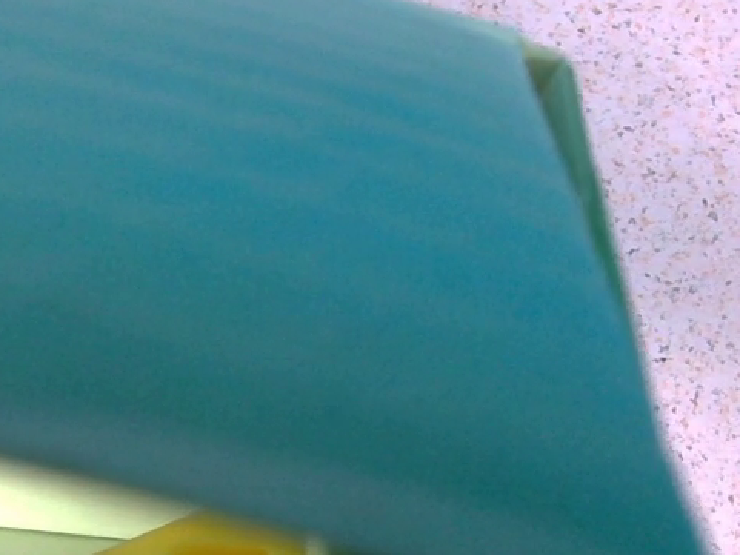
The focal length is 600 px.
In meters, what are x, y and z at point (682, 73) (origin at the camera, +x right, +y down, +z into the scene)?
(0.138, -0.091, 0.276)

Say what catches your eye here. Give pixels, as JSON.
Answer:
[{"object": "tilted panel", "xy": [219, 217]}]

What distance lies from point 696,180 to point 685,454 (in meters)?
0.117

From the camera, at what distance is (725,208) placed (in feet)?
0.902

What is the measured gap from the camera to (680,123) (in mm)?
272

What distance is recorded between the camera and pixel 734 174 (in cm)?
27.9

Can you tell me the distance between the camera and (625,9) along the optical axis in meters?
0.269

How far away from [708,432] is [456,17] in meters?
0.198

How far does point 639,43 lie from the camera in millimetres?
269

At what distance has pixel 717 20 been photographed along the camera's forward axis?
0.940 ft

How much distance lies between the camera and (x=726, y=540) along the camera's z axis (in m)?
0.254

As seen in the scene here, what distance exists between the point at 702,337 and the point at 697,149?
0.082 meters

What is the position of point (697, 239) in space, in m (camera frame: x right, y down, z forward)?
(0.140, -0.016, 0.268)

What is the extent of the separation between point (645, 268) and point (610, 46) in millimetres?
96

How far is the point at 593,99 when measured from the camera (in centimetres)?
25.8
